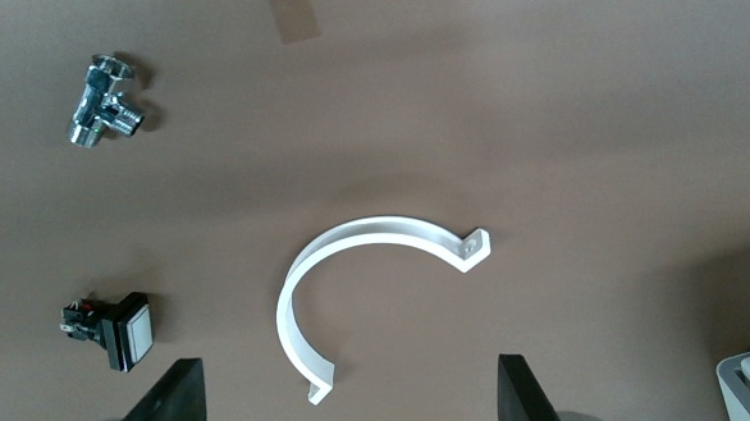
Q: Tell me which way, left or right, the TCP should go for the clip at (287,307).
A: Left
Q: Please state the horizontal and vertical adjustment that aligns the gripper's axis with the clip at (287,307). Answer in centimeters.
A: 6.4cm left; 5.3cm down
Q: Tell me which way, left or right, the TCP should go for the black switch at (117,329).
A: Left
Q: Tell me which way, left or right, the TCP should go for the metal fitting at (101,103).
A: Left
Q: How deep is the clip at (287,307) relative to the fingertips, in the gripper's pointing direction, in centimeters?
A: 20.4cm
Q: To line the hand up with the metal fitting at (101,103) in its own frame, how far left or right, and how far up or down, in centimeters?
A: 16.3cm left; 9.6cm up
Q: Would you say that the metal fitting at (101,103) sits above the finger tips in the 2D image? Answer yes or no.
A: Yes
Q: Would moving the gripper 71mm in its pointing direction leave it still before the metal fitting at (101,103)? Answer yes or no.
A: Yes
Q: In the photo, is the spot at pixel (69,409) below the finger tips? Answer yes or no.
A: Yes
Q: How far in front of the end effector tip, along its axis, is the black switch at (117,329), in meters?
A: 0.188m
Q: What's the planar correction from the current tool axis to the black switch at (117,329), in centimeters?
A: 18.5cm left; 6.4cm down
